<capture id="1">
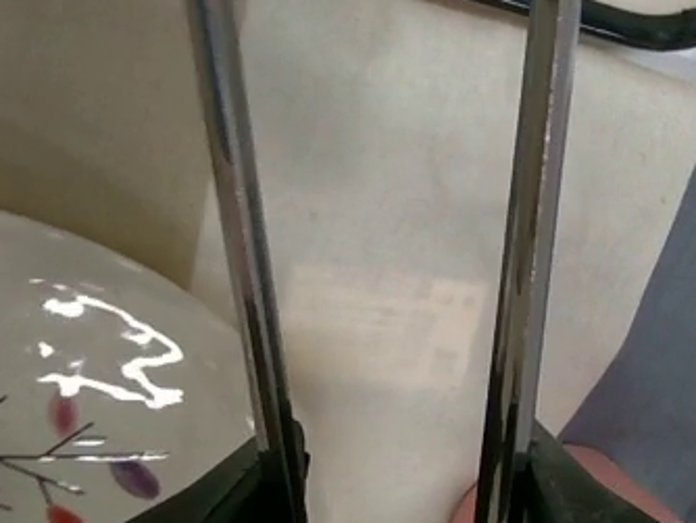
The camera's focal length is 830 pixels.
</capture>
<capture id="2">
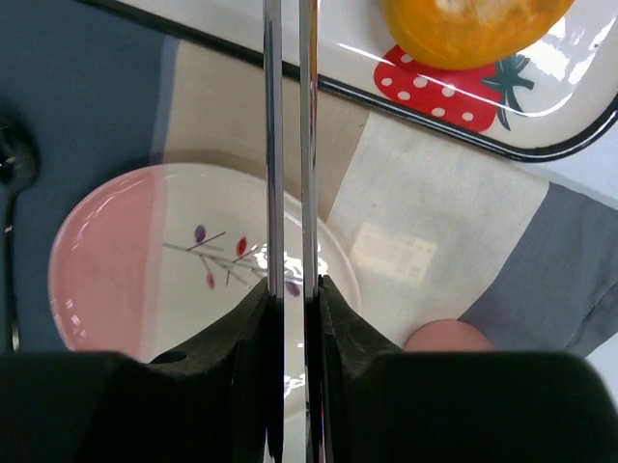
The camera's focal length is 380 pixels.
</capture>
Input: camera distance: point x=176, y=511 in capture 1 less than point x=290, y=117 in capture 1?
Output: yes
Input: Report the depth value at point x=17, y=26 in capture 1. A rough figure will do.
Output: approx. 6in
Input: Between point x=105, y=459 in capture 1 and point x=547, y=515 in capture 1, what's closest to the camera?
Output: point x=547, y=515 in capture 1
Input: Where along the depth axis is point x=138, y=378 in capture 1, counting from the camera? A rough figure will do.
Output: approx. 7in
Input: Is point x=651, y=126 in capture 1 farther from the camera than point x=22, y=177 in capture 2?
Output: no
